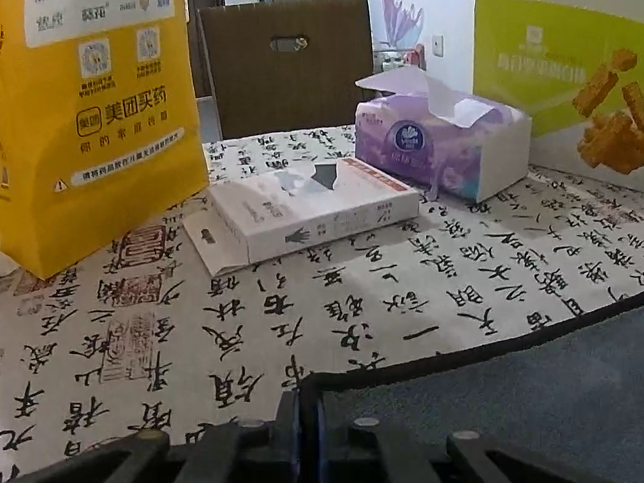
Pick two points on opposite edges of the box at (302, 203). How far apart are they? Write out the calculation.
Physical size ≈ 15.7 cm
Opposite edges: (190, 237), (391, 177)
Size in pixels = √((391 - 190)² + (237 - 177)²) = 210 px
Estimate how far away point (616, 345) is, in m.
0.201
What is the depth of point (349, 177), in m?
0.343
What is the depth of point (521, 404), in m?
0.178
